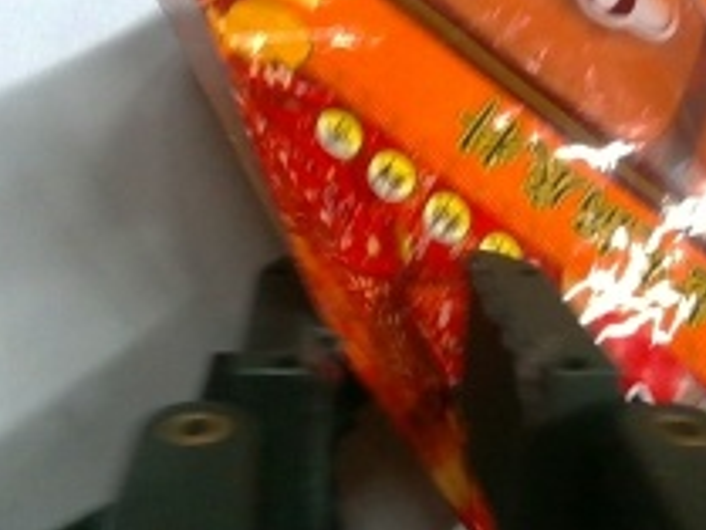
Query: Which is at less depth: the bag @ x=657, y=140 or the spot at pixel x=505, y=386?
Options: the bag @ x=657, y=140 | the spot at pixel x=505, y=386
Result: the spot at pixel x=505, y=386
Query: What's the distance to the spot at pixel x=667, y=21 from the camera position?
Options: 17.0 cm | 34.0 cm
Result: 17.0 cm
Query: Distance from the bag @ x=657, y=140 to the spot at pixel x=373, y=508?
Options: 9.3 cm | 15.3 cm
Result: 9.3 cm
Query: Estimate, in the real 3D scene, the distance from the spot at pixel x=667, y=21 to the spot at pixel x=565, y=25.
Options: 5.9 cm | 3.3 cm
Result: 3.3 cm
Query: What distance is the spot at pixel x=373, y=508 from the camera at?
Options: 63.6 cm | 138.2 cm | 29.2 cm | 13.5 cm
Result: 13.5 cm
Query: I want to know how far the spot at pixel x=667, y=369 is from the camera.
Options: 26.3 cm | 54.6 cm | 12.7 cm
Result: 12.7 cm
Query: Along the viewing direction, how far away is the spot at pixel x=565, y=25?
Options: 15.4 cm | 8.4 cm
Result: 15.4 cm
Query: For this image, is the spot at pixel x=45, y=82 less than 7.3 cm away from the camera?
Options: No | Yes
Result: No
